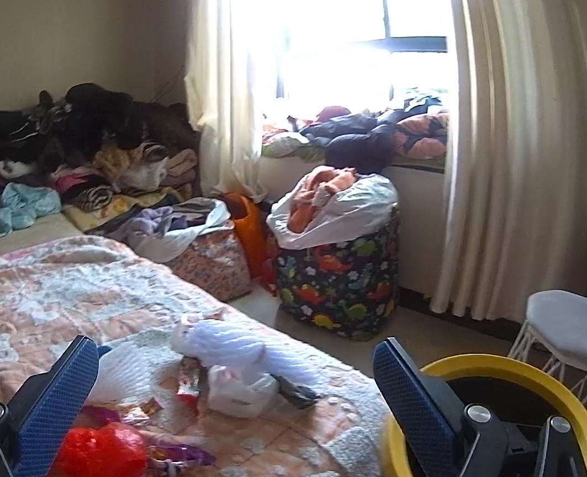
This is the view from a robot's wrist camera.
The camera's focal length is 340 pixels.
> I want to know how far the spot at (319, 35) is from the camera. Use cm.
221.5 cm
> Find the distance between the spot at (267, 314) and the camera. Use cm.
146.8 cm
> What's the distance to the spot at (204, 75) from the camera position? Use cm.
183.3 cm
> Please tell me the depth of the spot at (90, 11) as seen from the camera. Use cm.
183.6 cm
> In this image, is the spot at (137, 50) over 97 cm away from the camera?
yep
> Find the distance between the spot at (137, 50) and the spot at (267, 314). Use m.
2.310 m
